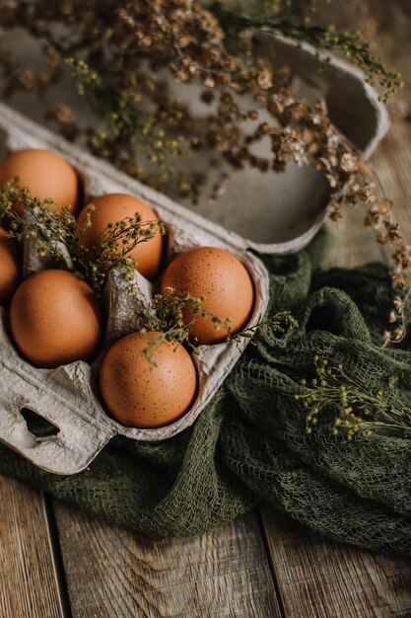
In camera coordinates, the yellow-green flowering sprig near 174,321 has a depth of 46 centimeters.
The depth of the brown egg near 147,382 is 45 centimeters.
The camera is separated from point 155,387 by 45 centimeters.
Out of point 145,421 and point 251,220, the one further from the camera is point 251,220.
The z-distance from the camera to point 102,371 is 46 centimeters.
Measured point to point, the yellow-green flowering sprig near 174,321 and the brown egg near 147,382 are 3 centimeters apart.
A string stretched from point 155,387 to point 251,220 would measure 18 centimeters.
